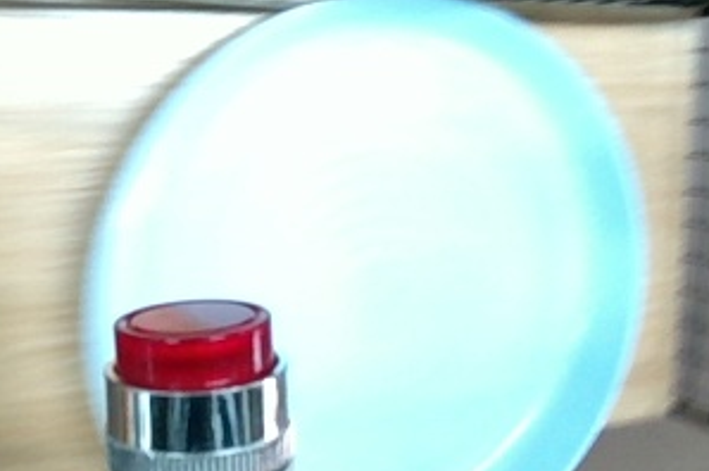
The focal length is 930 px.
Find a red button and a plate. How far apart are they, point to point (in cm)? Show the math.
Red button: at (193, 346), depth ≈ 13.0 cm
Plate: at (388, 167), depth ≈ 30.2 cm
Offset in the image plane ≈ 6.2 cm
Depth offset = 30.2 − 13.0 = 17.2 cm
Distance = √(offset in the image plane² + depth offset²) = √(6.2² + 17.2²) = 18.3 cm
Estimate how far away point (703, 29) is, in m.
0.351
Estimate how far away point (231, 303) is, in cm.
14.9
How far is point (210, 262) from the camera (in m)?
0.282
